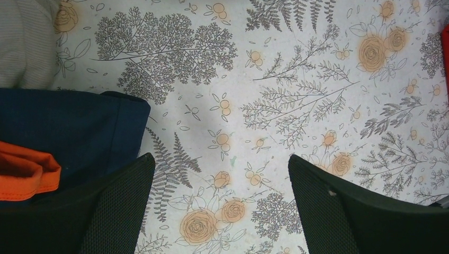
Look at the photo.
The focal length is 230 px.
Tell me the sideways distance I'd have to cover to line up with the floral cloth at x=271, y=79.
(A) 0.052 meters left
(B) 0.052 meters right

(B) 0.052 meters right

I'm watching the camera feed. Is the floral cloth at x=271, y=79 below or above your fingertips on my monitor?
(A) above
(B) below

(A) above

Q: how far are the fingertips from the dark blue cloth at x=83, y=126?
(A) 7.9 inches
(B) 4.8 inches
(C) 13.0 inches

(B) 4.8 inches

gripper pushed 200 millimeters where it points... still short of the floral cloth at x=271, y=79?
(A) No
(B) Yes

(A) No

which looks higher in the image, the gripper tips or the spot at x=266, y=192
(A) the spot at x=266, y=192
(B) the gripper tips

(B) the gripper tips

